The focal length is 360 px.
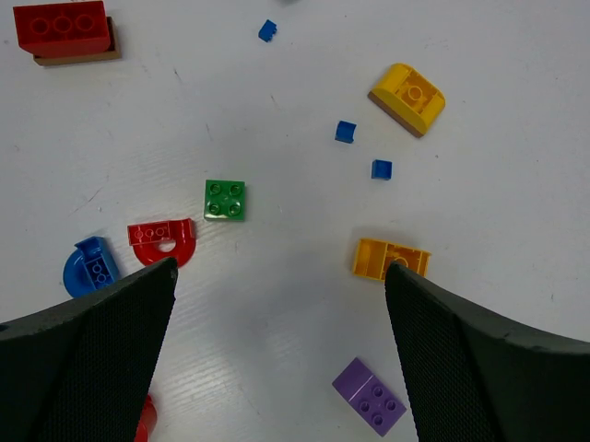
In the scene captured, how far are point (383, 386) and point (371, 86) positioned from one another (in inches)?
10.56

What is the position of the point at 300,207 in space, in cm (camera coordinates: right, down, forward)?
(0.6, -1.4, 31.9)

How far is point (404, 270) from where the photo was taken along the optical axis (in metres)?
0.129

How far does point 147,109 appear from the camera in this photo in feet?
1.005

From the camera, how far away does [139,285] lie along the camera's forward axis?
11.5 centimetres

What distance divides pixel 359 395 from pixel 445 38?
345 mm

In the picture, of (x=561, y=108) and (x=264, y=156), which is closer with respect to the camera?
(x=264, y=156)

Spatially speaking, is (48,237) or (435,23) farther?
(435,23)

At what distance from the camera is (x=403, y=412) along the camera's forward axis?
30.5cm

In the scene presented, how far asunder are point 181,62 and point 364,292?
10.21 inches

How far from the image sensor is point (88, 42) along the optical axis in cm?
27.7

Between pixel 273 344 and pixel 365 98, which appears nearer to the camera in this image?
pixel 273 344

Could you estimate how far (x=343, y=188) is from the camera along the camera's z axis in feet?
1.070

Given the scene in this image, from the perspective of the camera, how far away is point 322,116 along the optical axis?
1.079 ft

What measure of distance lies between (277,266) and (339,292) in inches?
2.33

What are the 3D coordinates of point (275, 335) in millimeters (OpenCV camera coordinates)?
(-16, 96, 307)

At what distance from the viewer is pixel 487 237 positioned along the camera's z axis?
0.343 metres
